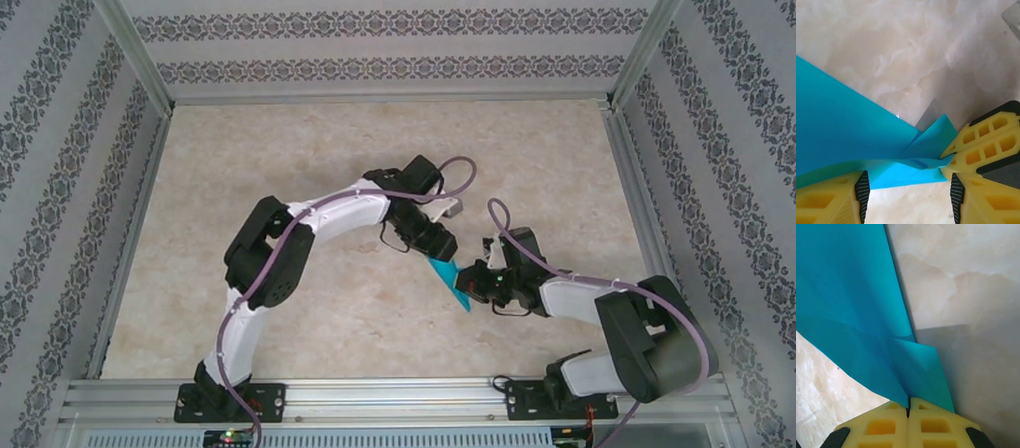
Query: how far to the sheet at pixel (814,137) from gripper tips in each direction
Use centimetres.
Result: 5.0 centimeters left, 1.2 centimeters up and 1.9 centimeters forward in the hand's frame.
